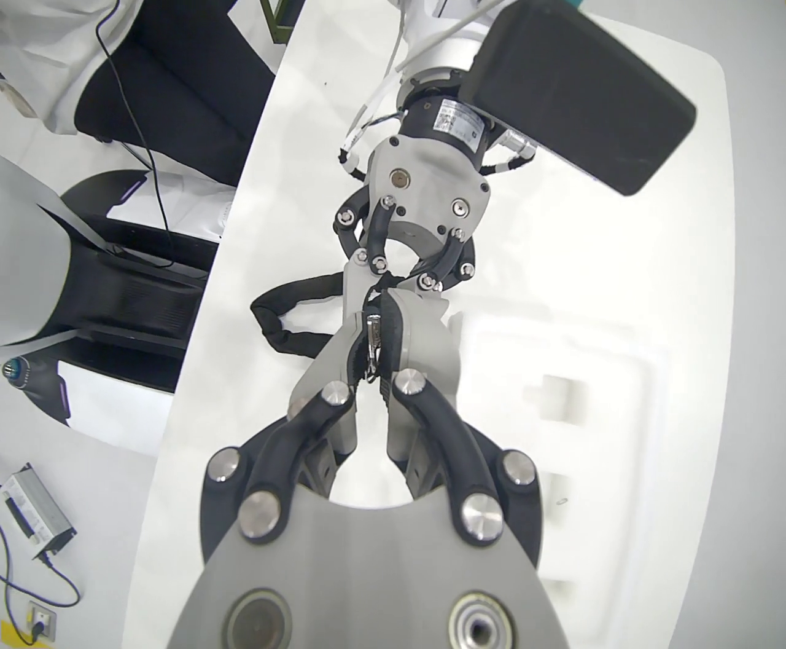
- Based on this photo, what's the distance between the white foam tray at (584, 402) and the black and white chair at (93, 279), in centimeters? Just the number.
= 84.0
